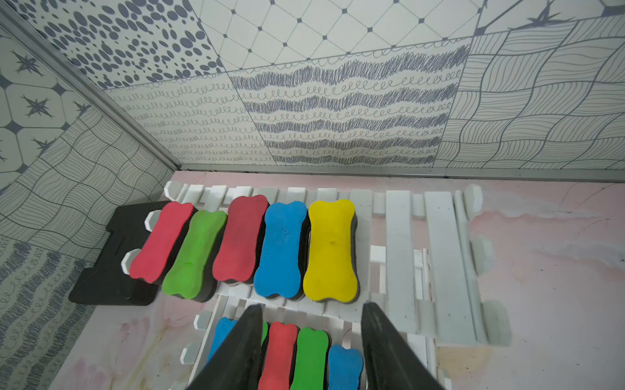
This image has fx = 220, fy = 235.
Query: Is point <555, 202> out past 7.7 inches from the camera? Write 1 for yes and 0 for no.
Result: 1
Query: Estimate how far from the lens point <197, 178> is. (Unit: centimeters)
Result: 68.8 centimeters
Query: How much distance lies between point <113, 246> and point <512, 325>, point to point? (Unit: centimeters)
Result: 82.4 centimeters
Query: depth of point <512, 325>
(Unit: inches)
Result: 13.3 inches
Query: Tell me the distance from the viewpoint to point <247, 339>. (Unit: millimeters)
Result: 75 millimeters
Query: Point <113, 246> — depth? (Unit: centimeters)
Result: 53.9 centimeters
